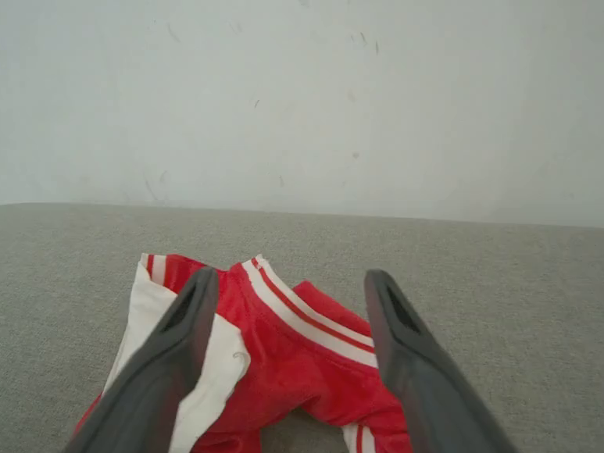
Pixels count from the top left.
The surface at column 371, row 418 lies at roughly two hundred nineteen millimetres from the camera.
From where the picture was taken, the surface at column 296, row 371 is about two hundred twenty-one millimetres away.
Seen from the camera, the surface at column 33, row 237 lies at a depth of four hundred eighty-eight millimetres.
The range from the camera to the surface at column 413, row 52 is five hundred seventeen millimetres.
In this image, the depth of the surface at column 8, row 280 is roughly three hundred ninety-seven millimetres.
The distance from the surface at column 371, row 418 to the surface at column 33, row 237 is four hundred eighty-one millimetres.
distance from the surface at column 8, row 280 to the surface at column 10, row 248 is roughly ninety-two millimetres
